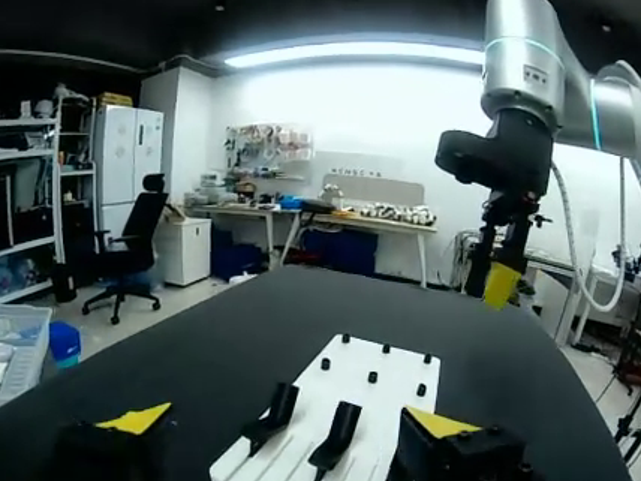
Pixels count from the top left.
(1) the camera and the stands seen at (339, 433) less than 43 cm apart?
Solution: Yep.
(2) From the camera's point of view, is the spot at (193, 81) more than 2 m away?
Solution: Yep.
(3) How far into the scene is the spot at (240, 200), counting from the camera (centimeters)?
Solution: 339.3 cm.
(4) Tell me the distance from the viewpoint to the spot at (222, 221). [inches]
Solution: 144.4 in.
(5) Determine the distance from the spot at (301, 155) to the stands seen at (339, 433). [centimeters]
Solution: 337.7 cm.
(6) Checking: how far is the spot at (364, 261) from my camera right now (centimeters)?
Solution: 305.1 cm.
